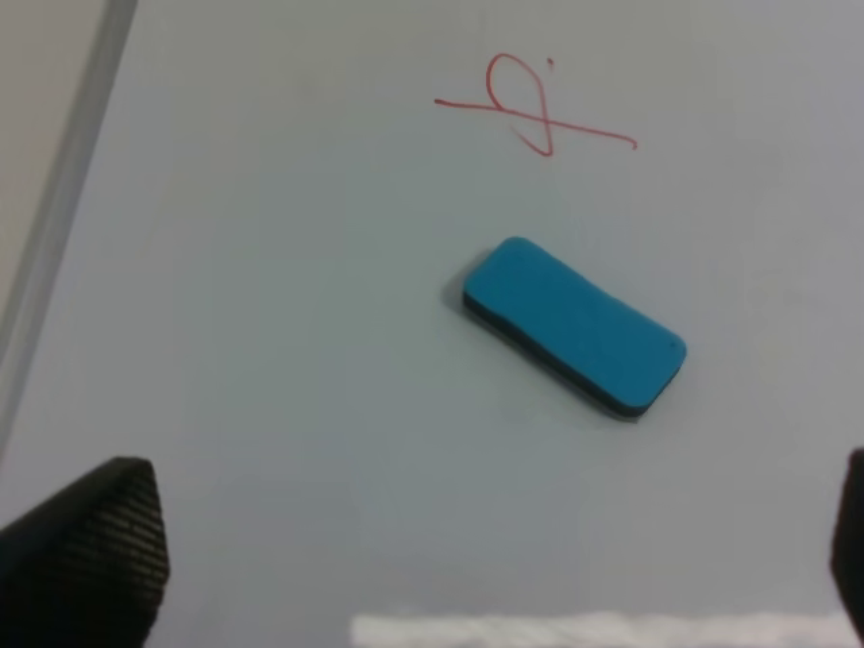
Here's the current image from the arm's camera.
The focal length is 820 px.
Input: Considering the gripper fingers open to 6.1 cm, is the eraser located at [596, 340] narrow enough to fit between them?
Output: yes
Input: Direction in the image for moving the red scribble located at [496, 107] to the eraser? Answer up or down.
Output: down
Input: With the wrist camera held in place, toward which side should the eraser be moved to centre it horizontally in the image?
Output: left
